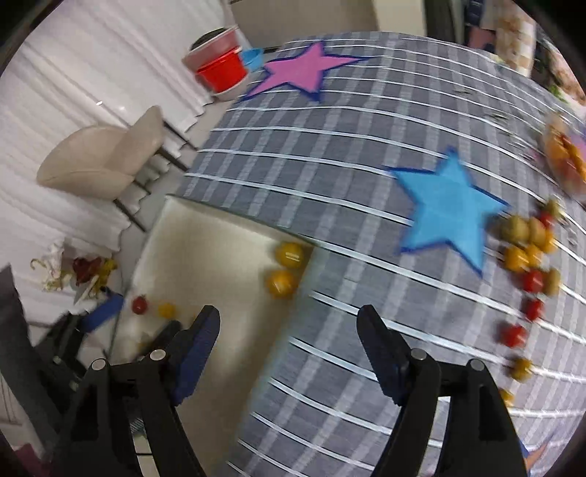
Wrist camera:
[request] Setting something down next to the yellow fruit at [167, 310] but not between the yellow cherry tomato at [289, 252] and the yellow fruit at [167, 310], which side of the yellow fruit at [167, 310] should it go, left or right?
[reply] Left
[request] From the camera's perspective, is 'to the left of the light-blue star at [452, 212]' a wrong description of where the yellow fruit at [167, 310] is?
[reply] No
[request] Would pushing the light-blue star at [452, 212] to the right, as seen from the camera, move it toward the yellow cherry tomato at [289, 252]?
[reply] No
